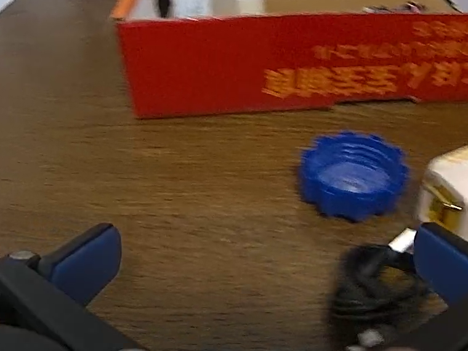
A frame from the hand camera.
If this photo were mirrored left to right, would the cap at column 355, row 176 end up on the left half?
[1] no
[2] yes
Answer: [2] yes
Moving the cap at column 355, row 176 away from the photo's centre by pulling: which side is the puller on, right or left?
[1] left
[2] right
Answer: [2] right
